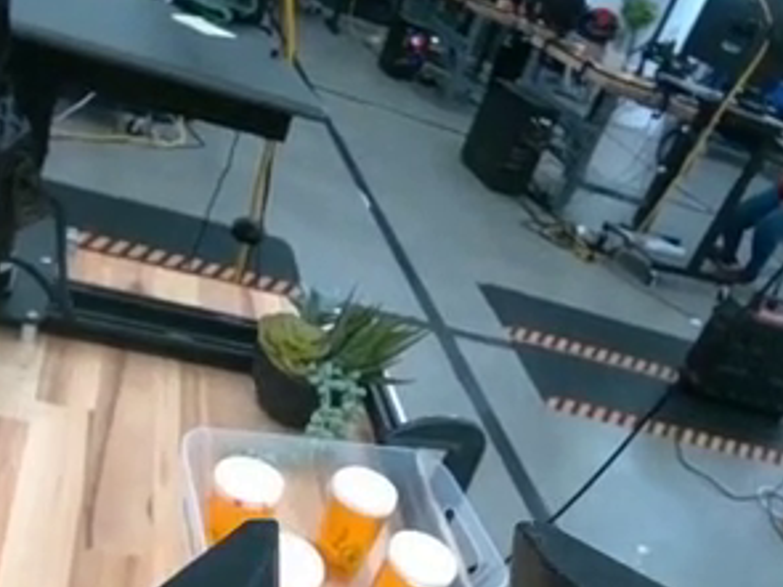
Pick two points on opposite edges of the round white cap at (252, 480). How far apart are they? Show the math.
Physical size ~ 4.4 cm
Edges: (213, 476), (281, 484)
Apparent size = sqrt((281 - 213)**2 + (484 - 476)**2) = 68 px
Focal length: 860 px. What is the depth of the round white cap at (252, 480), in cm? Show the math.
Distance from the camera = focal length * physical size / apparent size = 860 * 4.4 / 68 = 55.6 cm
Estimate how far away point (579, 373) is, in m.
3.371
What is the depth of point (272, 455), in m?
0.591
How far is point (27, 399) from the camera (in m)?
0.656
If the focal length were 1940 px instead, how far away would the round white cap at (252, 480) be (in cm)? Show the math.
Distance from the camera = focal length * physical size / apparent size = 1940 * 4.4 / 68 = 125.5 cm
